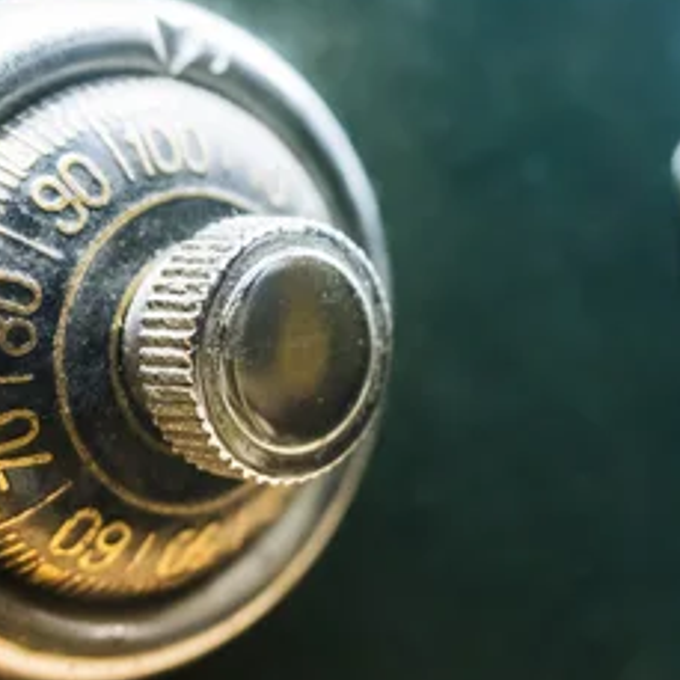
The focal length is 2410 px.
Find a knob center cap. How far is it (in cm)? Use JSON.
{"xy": [259, 348], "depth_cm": 26.5}
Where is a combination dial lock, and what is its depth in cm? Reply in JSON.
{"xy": [75, 337], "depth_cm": 26.9}
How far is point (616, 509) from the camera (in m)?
0.35
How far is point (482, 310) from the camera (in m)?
0.33
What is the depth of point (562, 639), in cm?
34.4
